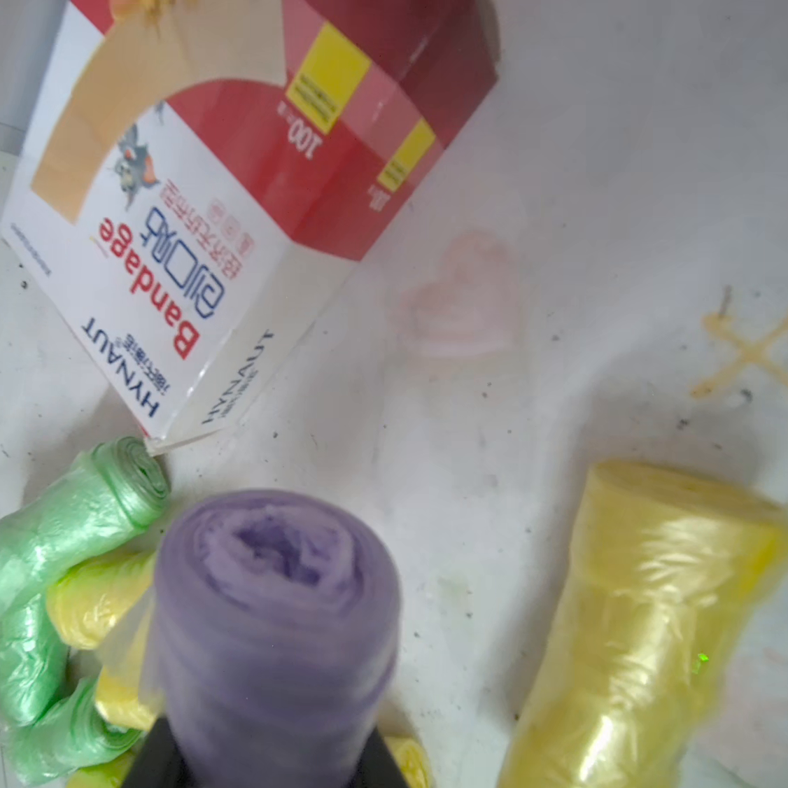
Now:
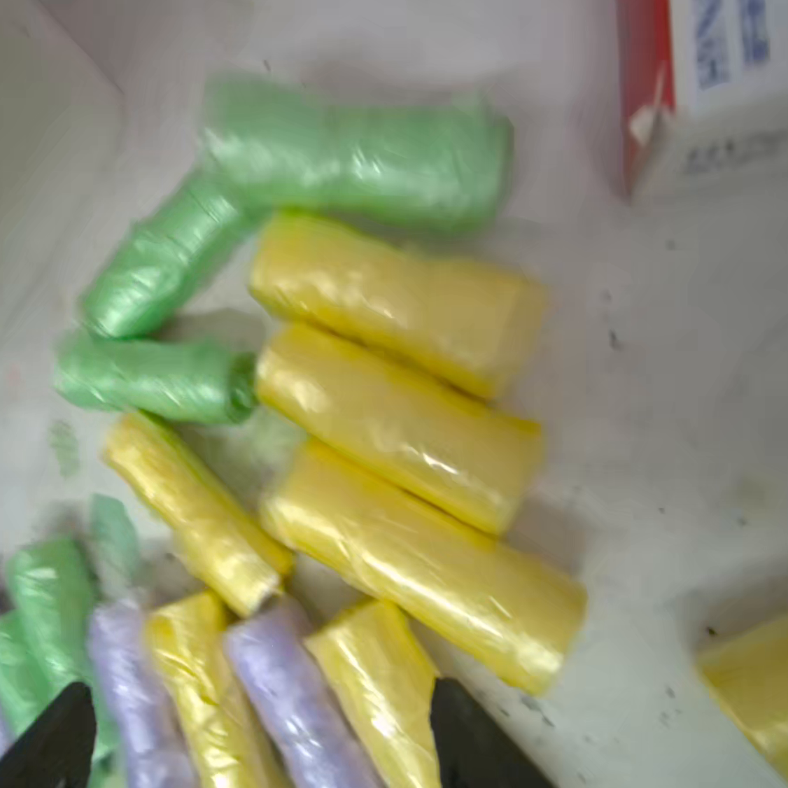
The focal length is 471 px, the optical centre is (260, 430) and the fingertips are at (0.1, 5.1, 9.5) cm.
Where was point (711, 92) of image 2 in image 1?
[157, 417]
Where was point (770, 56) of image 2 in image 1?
[167, 381]
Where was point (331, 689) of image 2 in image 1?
out of view
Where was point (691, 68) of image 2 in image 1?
[139, 408]
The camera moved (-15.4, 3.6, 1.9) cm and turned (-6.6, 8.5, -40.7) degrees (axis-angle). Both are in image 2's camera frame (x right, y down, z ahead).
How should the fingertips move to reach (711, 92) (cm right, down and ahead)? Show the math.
In image 1: (157, 417)
Lens distortion: small
Corrected for the turn = (157, 417) rotated by (6.6, -8.5, 40.7) degrees = (139, 272)
Shift in x = 139 - 711 = -572 px
Pixels from centre = 139 - 260 = -121 px
Depth = (focal length * move right - pixels from centre * move ahead) / shift = (471 * (-15.4) - (-121) * 1.9) / (-572) = (-7253.4 - (-229.9)) / (-572) = -7023.5 / (-572) = 12.3 cm
Right of the camera: about 11.8 cm
Down from the camera: about -8.3 cm
From the fingertips = (right, down, depth) - fingertips = (11.8, -8.3, 12.3) - (0.1, 5.1, 9.5) = (11.7, -13.4, 2.8) cm
Is that point where the fingertips would close? no
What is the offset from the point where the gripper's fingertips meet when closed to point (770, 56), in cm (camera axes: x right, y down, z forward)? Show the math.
In image 1: (167, 381)
Lens distortion: small
Corrected for the turn = (167, 381) rotated by (6.6, -8.5, 40.7) degrees = (172, 250)
Shift in x = 172 - 770 = -598 px
Pixels from centre = 172 - 260 = -88 px
Depth = (focal length * move right - pixels from centre * move ahead) / shift = (471 * (-15.4) - (-88) * 1.9) / (-598) = (-7253.4 - (-167.2)) / (-598) = -7086.2 / (-598) = 11.8 cm
Right of the camera: about 12.8 cm
Down from the camera: about -8.8 cm
From the fingertips = (right, down, depth) - fingertips = (12.8, -8.8, 11.8) - (0.1, 5.1, 9.5) = (12.7, -13.9, 2.3) cm
Is that point where the fingertips would close? no
